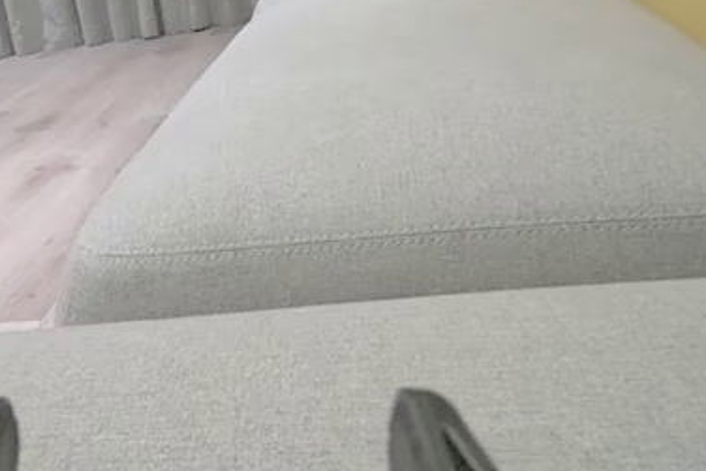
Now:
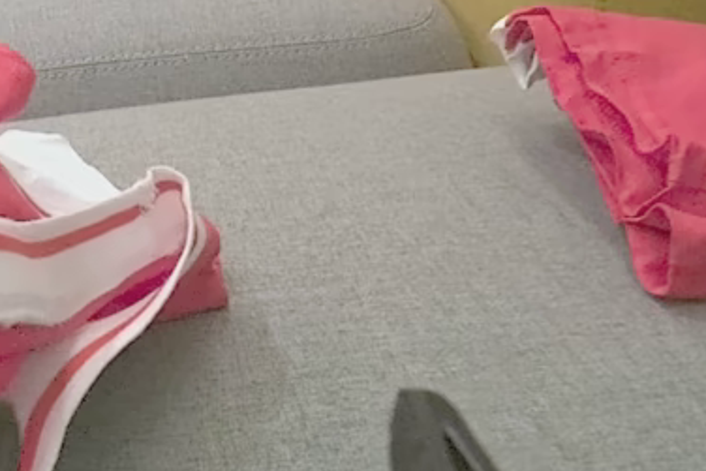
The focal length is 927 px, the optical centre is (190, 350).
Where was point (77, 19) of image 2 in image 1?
[447, 184]
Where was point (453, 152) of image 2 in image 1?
out of view
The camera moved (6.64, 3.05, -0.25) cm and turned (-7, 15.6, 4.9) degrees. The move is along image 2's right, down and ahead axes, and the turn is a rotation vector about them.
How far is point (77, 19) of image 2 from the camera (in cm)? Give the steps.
In image 1: (447, 184)
Lens distortion: small
Without the rotation = (447, 184) rotated by (7, -15.6, -4.9) degrees = (172, 61)
Parallax in x = 172 - 77 = 95 px
Pixels from centre = 172 - 190 = -18 px
Depth = (focal length * move right - pixels from centre * move ahead) / parallax = (927 * 6.64 - (-18) * (-0.25)) / 95 = (6155.28 - 4.5) / 95 = 6150.78 / 95 = 64.7 cm
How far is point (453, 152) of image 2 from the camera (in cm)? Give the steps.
In image 1: out of view, so can't triangulate
Depth by eye ≈ 37.4 cm
